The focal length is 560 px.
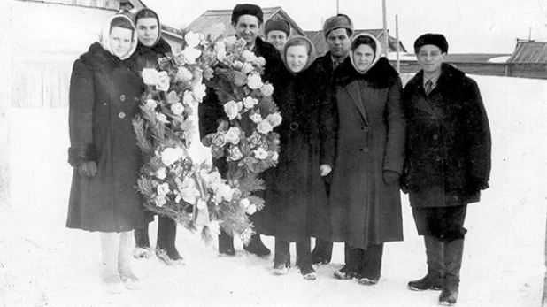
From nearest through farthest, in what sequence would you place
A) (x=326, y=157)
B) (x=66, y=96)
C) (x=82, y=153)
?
(x=82, y=153) → (x=326, y=157) → (x=66, y=96)

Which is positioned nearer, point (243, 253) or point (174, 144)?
point (174, 144)

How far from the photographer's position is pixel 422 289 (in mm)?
4445

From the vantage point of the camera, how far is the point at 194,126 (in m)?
4.41

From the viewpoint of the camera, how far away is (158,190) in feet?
13.6

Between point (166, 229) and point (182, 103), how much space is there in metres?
1.23

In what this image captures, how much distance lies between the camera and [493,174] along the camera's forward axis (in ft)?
24.2

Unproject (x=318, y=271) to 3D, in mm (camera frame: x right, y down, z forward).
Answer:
(394, 1037, 4898)

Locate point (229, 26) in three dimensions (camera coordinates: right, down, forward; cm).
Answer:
(-42, -120, 529)

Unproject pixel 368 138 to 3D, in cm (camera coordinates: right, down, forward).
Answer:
(77, -12, 449)

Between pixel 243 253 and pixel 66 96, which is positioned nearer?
pixel 243 253

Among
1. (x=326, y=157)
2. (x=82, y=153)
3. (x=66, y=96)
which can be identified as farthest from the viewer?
(x=66, y=96)

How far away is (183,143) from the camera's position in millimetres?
4371

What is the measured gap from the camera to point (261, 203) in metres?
4.66

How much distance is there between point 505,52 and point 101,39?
4.70 m

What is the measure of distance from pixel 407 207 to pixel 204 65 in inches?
138

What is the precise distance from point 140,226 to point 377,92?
214 centimetres

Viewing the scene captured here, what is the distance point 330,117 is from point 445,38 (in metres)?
1.08

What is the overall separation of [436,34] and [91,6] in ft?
12.4

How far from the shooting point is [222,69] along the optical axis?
4.53m

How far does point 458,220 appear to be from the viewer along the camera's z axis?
167 inches

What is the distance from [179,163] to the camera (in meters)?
4.25

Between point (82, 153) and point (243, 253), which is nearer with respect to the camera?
point (82, 153)
